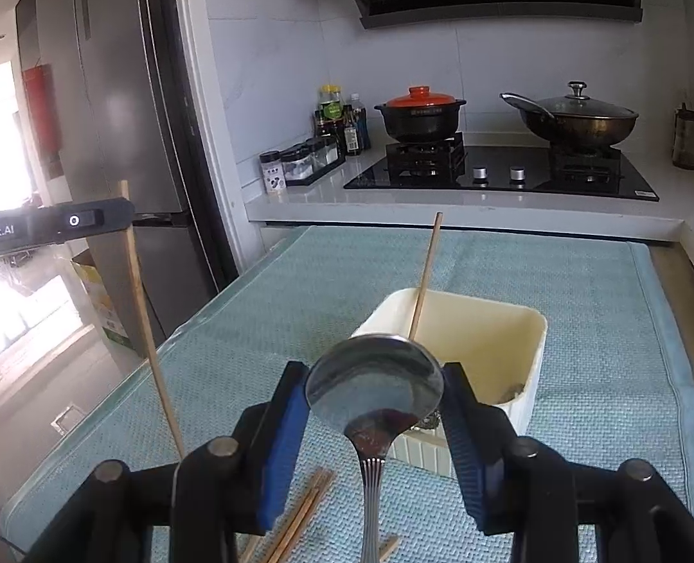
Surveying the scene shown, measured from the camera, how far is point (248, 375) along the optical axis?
0.516 metres

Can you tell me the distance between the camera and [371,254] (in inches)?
29.59

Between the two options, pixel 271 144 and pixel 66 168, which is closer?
pixel 271 144

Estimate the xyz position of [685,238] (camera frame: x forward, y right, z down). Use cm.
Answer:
(52.9, 62.7, -7.4)

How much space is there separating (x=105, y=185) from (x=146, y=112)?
0.435m

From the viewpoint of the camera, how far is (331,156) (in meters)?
1.172

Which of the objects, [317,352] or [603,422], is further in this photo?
[317,352]

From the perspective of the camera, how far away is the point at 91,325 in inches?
98.06

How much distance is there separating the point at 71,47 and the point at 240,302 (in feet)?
3.966

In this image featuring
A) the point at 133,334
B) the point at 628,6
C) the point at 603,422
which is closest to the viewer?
the point at 603,422

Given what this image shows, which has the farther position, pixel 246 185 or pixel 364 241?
pixel 246 185

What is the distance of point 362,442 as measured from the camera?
4.21 inches

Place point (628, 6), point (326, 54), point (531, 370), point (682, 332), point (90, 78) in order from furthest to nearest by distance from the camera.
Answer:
point (326, 54), point (90, 78), point (628, 6), point (682, 332), point (531, 370)

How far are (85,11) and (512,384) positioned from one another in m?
1.506

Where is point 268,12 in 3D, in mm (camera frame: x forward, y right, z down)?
(944, -244, -782)

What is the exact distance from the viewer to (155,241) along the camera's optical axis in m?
1.181

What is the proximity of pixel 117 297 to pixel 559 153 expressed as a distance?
1778mm

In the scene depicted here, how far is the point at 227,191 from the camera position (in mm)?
941

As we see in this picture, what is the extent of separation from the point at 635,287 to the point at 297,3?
1.247 m

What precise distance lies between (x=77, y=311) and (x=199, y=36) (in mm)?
2779

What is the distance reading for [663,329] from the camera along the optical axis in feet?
1.376

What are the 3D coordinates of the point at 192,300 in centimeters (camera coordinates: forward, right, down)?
(123.5, -51.1, 6.4)

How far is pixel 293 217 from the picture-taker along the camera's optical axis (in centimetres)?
95.9
